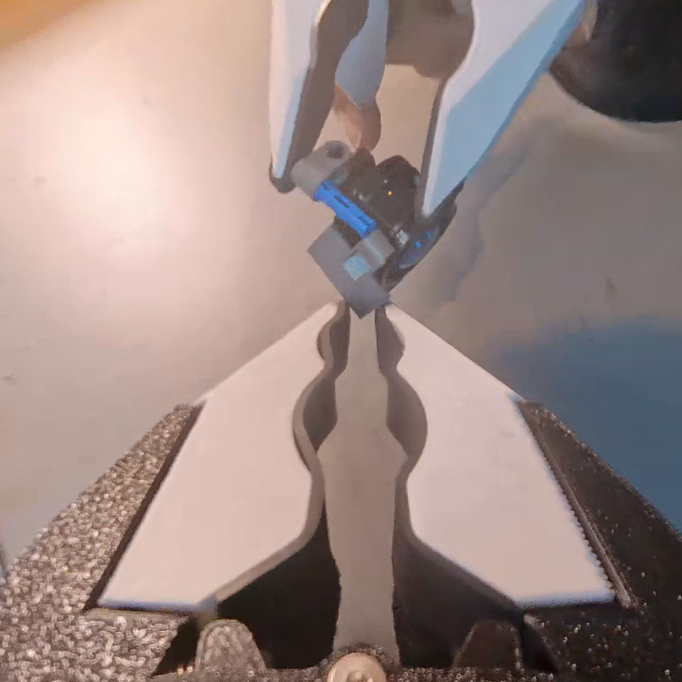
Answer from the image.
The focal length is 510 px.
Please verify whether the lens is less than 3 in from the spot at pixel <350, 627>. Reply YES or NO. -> NO
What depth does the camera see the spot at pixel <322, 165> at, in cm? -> Approximately 12.7 cm
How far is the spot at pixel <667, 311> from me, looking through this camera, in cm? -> Approximately 20.2 cm
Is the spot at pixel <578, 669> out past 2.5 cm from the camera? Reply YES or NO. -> YES
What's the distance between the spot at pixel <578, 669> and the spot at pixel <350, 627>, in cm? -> Approximately 10.8 cm
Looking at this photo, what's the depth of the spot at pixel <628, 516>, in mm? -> Approximately 72 mm
